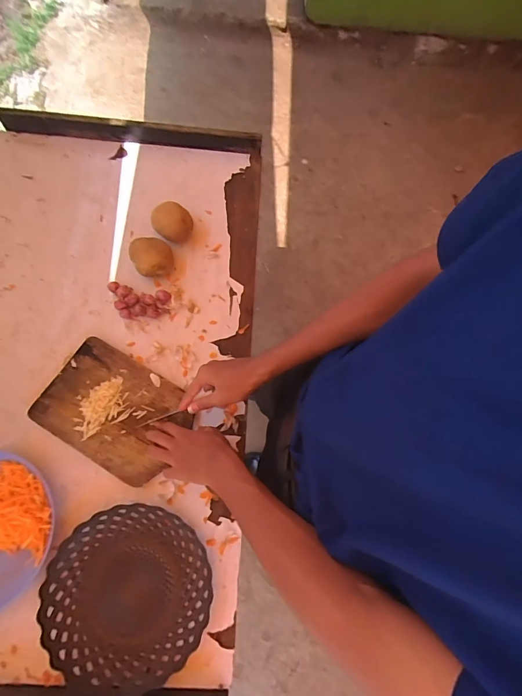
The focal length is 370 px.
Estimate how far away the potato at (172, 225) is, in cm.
69.2
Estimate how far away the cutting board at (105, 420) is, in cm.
60.0
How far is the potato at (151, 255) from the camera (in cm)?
67.4
